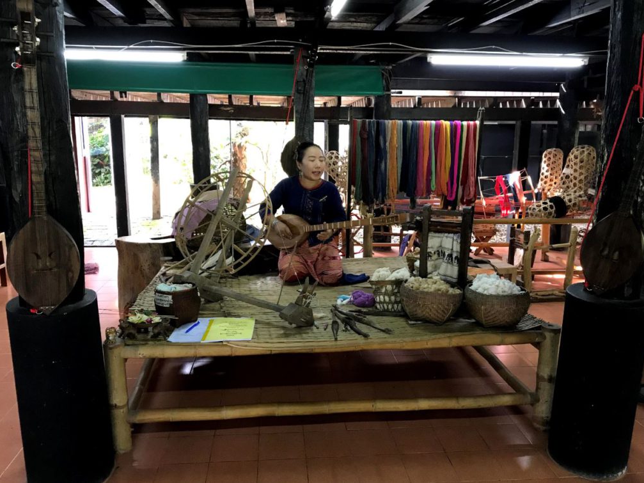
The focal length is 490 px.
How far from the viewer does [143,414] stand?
2.86 m

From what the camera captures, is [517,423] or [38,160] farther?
[517,423]

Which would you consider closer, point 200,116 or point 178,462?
point 178,462

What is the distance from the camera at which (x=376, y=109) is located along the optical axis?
7955mm

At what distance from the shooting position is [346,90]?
656 centimetres

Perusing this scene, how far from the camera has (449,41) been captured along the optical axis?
6.17 meters

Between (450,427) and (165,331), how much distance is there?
6.32 feet

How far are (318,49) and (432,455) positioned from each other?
15.1 feet

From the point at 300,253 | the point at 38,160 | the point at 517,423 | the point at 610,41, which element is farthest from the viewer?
the point at 300,253

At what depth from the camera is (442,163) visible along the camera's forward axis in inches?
219

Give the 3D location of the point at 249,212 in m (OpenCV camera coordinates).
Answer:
(-1.21, -0.49, 8.15)

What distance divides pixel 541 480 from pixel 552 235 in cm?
707

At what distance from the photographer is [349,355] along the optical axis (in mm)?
4296

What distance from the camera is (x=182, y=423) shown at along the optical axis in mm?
3266

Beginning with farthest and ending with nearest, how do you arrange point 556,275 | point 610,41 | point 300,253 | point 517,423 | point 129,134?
point 129,134, point 556,275, point 300,253, point 517,423, point 610,41

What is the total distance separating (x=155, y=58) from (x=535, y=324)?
216 inches

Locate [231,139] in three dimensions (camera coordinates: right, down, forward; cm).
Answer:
(-151, -171, 820)

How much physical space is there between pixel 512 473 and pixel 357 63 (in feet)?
21.0

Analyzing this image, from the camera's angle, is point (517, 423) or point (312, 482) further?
point (517, 423)

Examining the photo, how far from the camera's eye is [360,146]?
545 cm

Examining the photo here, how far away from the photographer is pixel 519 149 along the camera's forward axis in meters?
9.35

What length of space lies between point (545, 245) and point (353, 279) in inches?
118

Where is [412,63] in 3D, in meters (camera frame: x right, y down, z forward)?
(1.51, -2.95, 8.11)
